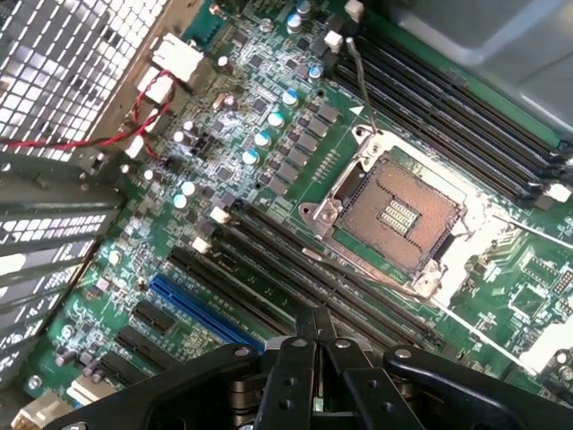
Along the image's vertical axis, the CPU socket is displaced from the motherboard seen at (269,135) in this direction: down.
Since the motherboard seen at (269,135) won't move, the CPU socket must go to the left in the image to meet it.
